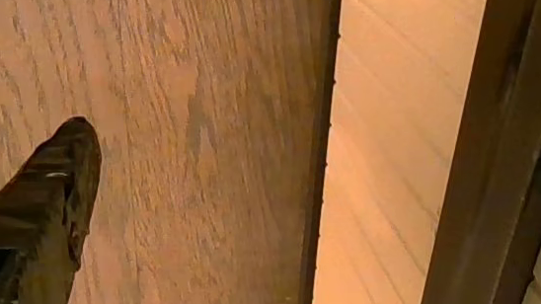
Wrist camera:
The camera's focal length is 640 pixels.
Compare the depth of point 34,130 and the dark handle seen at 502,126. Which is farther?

point 34,130

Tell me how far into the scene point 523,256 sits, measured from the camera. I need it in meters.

0.158 m

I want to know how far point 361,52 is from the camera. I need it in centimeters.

27.3 cm

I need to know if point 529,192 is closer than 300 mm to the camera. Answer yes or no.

yes

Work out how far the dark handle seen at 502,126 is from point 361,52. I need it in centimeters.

12.6 cm

